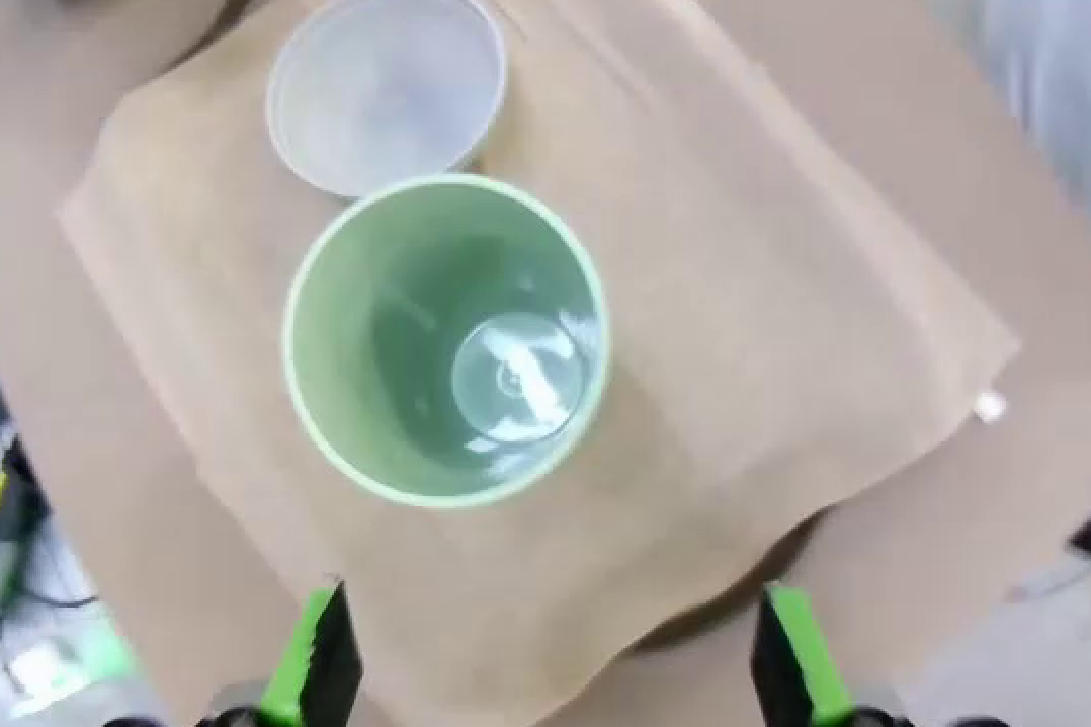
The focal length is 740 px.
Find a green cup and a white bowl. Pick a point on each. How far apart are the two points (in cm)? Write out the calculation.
Green cup: at (446, 343), depth ≈ 32.1 cm
White bowl: at (385, 84), depth ≈ 32.8 cm
Gap across the image ≈ 13.2 cm
Depth gap = 32.8 - 32.1 = 0.7 cm
Total distance = √(gap across the image² + depth gap²) = √(13.2² + 0.7²) = 13.2 cm
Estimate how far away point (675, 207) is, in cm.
33.9
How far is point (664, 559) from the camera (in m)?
0.33
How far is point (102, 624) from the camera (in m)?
0.52
